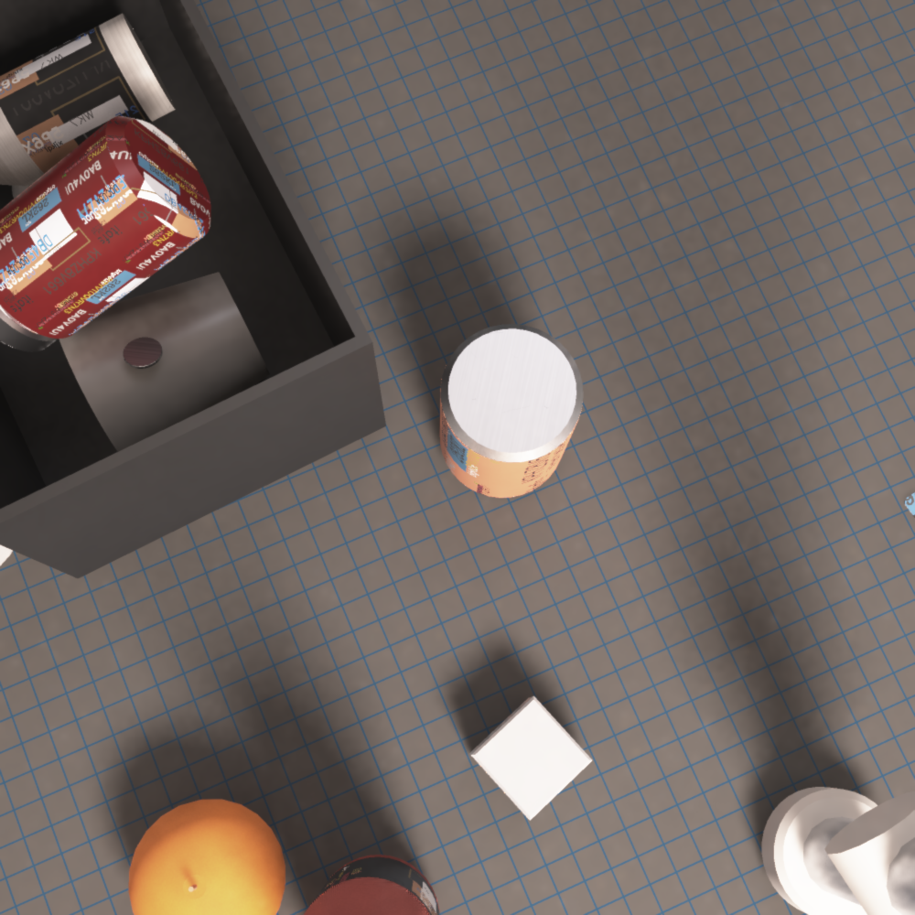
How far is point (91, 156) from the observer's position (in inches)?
24.12

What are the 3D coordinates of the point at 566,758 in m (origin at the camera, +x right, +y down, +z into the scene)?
(0.058, 0.161, 0.692)

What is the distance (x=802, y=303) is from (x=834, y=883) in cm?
34.2

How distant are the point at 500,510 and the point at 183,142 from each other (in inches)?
11.92

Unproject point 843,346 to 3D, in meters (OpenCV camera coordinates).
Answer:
(0.235, -0.068, 0.790)

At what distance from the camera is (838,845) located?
59.6cm

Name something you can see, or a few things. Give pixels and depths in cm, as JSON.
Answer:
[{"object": "can", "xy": [508, 409], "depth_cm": 66.5}, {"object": "coin", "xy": [143, 352], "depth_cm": 68.4}]

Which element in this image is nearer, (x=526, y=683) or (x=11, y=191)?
(x=526, y=683)

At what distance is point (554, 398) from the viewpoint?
0.67 metres

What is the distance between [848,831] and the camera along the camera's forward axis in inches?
23.94

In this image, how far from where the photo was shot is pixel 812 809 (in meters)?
0.70

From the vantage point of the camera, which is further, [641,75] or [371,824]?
[641,75]

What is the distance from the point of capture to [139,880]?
0.66m

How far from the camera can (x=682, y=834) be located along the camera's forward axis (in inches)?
28.69

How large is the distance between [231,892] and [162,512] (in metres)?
0.20

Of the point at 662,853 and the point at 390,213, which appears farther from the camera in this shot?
the point at 390,213

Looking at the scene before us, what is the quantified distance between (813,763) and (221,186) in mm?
492

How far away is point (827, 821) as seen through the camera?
2.265 feet
